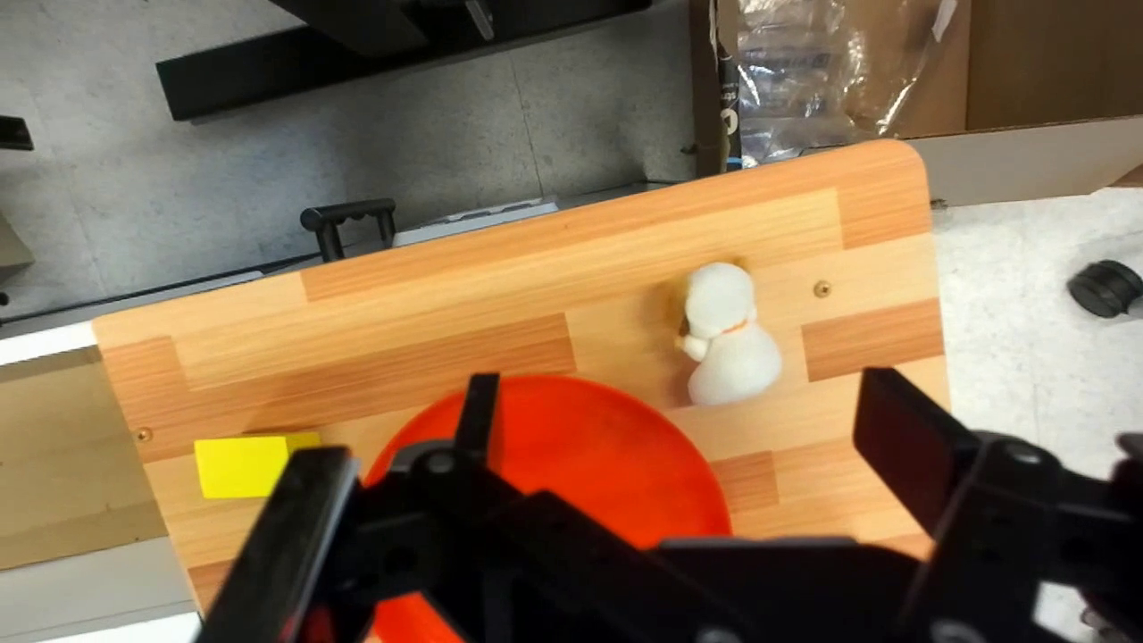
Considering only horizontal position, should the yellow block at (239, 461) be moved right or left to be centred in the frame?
Right
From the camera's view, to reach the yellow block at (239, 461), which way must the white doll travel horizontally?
Left
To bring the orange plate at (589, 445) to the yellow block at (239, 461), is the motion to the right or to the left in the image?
Left
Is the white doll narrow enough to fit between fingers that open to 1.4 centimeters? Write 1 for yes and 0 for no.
0
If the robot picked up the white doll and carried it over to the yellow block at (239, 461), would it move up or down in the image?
Down
